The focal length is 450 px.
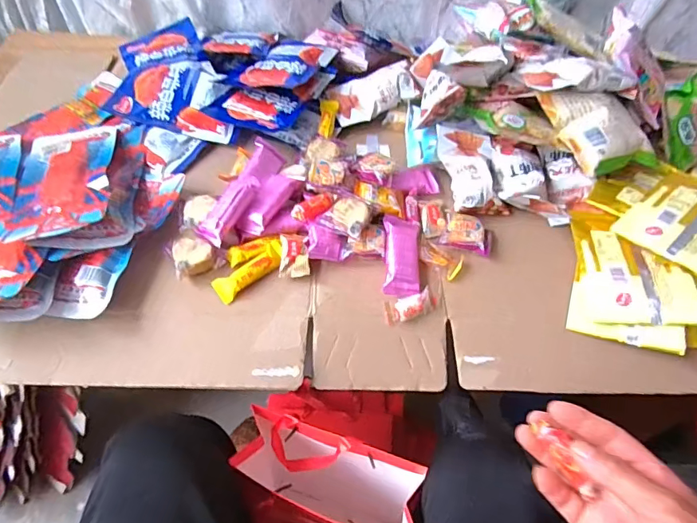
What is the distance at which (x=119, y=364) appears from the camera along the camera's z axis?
0.433 metres

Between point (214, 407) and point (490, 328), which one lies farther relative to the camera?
point (214, 407)

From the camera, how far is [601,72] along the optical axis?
523mm

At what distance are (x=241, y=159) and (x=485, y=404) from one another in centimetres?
39.7

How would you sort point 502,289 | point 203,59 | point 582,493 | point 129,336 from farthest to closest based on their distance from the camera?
point 203,59
point 502,289
point 129,336
point 582,493

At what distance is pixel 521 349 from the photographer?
0.461m

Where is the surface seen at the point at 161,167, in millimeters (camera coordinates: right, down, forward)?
(-234, -117, 570)

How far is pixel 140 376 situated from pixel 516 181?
18.24 inches

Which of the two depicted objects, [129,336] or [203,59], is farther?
[203,59]

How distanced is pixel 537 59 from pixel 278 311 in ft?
1.507

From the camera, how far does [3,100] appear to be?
0.662m

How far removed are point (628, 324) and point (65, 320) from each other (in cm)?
55.1

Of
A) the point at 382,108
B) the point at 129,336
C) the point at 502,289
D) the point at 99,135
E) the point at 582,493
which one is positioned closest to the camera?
the point at 582,493

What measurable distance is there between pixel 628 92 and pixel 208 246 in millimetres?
518

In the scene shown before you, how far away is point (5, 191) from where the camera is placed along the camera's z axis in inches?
19.91

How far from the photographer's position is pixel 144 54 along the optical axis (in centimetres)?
68.1

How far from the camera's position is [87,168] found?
1.679 feet

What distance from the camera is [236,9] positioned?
73.6 centimetres

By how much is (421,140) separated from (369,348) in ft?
0.930

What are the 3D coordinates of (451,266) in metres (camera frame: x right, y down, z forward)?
(0.113, 0.006, 0.499)

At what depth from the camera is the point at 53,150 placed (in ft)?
1.778

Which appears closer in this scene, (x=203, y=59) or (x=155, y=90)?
(x=155, y=90)

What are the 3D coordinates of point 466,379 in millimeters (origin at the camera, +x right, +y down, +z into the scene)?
(115, 115, 444)
